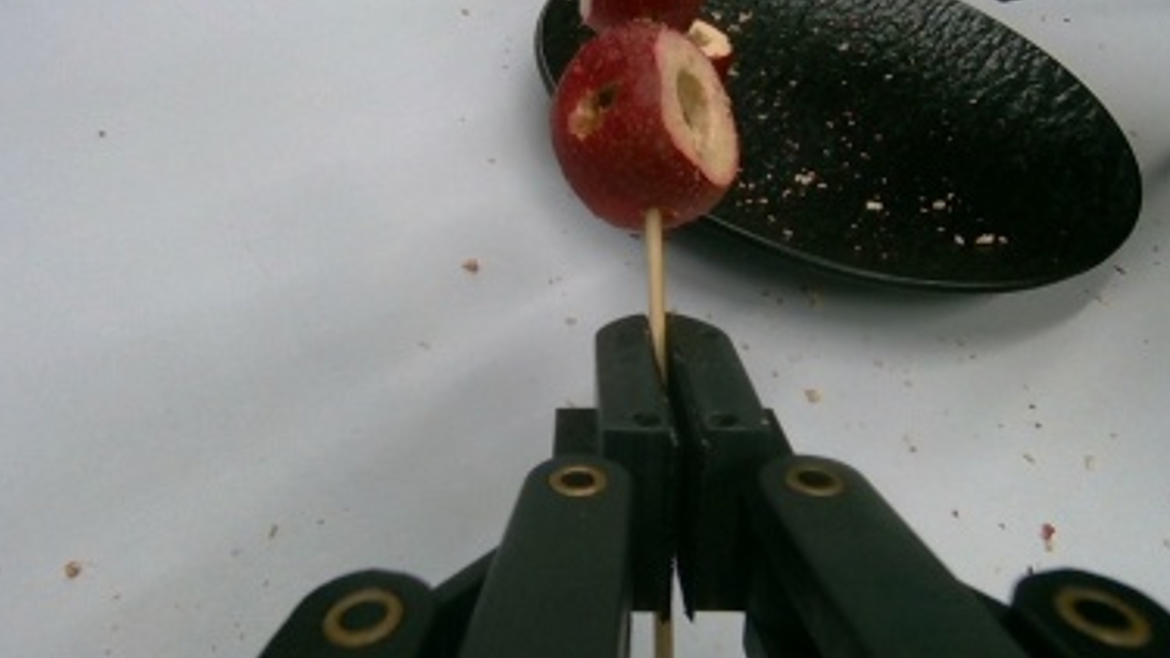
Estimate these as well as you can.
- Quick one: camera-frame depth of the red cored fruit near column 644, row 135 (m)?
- Somewhere near 0.086 meters.
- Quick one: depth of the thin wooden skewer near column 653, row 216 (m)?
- Somewhere near 0.095 meters.
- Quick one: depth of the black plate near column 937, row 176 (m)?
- Somewhere near 0.227 meters.
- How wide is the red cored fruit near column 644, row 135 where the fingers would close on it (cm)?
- Approximately 2.4 centimeters.
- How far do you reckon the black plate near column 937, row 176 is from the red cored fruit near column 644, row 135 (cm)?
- ~18.2 centimeters
